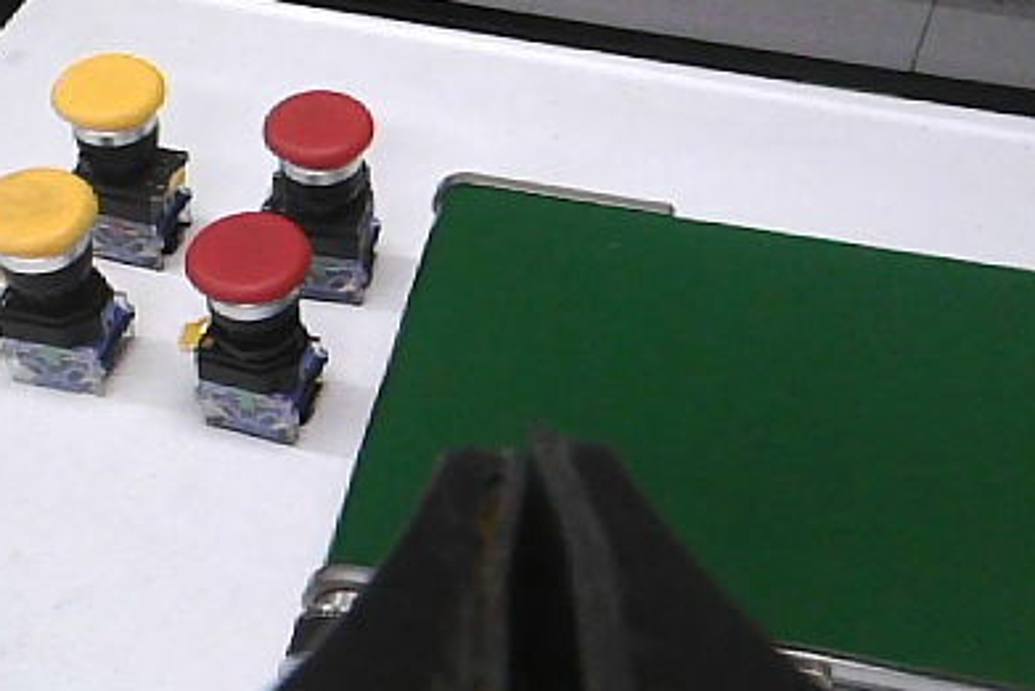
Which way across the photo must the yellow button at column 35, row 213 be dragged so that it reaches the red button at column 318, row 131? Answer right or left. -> right
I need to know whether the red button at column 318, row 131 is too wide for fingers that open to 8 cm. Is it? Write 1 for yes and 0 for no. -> 0
